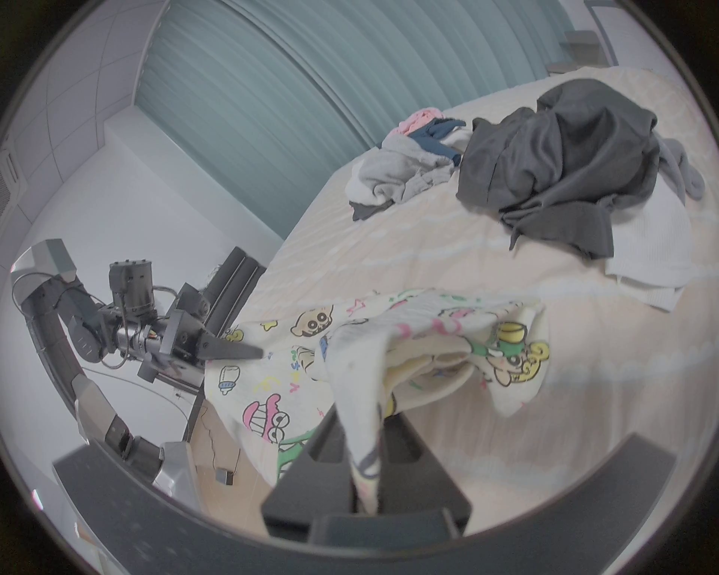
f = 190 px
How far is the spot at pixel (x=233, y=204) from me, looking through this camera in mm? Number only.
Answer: 1909
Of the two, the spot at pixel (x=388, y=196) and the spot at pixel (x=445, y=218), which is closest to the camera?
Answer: spot at pixel (x=445, y=218)
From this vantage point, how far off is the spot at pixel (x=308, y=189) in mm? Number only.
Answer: 1753
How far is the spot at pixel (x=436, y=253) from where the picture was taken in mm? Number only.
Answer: 254
